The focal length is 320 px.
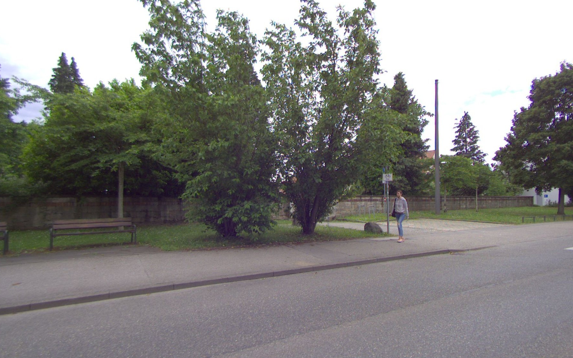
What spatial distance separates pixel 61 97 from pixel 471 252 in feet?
44.6

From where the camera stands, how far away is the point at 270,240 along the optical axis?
999 cm

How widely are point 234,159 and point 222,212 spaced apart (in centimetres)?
153

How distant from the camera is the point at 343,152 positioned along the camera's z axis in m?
10.3

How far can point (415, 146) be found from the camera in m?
27.1

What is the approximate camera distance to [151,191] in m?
14.6

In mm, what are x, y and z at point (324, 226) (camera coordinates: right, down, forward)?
(1707, 2018, 14025)

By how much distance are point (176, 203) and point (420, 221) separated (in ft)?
43.5

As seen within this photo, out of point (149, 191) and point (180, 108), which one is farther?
point (149, 191)

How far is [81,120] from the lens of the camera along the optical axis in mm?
11434

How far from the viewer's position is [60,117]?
1097cm

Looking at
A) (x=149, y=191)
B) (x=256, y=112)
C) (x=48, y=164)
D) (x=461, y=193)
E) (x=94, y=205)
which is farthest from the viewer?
(x=461, y=193)

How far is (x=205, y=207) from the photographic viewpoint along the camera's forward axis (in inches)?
375

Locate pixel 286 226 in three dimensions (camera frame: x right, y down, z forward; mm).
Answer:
(14, 1985, 13711)

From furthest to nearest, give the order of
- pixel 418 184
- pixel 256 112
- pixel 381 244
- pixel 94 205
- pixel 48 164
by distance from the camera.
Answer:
pixel 418 184 → pixel 94 205 → pixel 48 164 → pixel 381 244 → pixel 256 112

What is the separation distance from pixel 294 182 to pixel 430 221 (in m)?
11.6

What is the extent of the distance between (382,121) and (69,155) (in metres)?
11.6

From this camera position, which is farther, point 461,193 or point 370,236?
point 461,193

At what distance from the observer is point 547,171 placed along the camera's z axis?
25257 millimetres

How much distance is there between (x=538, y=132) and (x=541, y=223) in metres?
10.0

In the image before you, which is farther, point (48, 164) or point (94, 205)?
point (94, 205)

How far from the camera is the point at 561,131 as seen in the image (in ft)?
77.3

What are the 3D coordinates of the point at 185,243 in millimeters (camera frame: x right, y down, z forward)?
(-2975, 1812, 9276)
